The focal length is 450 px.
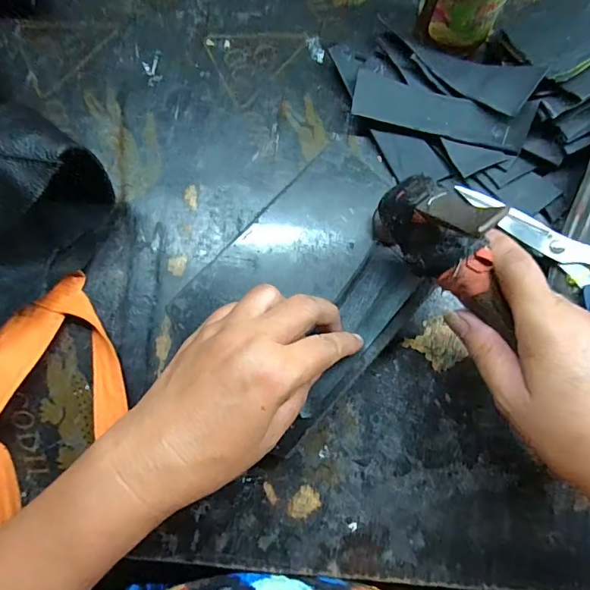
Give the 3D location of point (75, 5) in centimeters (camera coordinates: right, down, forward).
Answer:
(-19.5, -25.7, 39.6)

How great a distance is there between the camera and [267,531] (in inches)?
11.63

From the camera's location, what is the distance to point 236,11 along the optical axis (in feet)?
1.297

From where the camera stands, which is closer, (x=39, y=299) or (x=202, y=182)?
(x=39, y=299)

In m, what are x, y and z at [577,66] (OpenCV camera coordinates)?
(0.201, -0.163, 0.318)

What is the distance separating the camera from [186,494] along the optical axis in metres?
0.221

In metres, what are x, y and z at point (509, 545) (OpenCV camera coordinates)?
(0.140, 0.164, 0.292)

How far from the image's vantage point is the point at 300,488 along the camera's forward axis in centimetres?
30.2

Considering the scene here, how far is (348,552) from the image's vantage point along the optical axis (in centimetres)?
29.2

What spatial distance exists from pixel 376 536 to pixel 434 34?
0.376 m

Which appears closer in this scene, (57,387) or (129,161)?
(57,387)

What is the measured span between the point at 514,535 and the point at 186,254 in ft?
0.986

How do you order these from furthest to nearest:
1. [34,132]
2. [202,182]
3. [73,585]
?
[202,182], [34,132], [73,585]

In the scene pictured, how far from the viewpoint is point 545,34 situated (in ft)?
1.117

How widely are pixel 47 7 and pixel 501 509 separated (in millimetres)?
542

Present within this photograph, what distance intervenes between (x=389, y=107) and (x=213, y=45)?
16.5 cm

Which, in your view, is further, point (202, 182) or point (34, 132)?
point (202, 182)

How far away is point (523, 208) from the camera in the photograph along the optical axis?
34.3 cm

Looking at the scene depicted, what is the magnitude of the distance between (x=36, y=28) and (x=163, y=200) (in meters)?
0.200

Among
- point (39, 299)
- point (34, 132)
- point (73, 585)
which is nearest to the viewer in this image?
point (73, 585)

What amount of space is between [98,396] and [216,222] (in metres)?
0.152

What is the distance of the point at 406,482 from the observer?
302 mm

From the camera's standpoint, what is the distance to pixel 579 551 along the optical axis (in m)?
0.293
